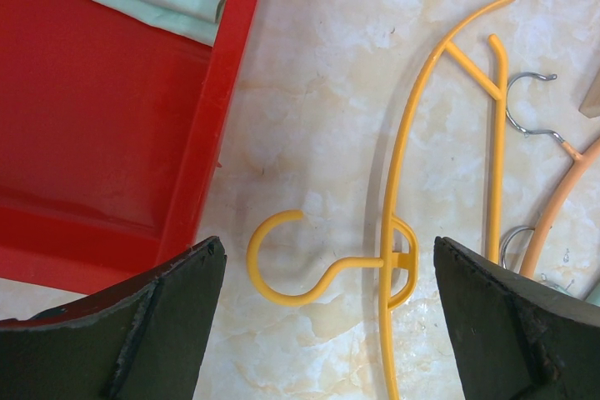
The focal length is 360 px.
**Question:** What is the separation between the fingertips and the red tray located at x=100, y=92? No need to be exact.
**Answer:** 19 cm

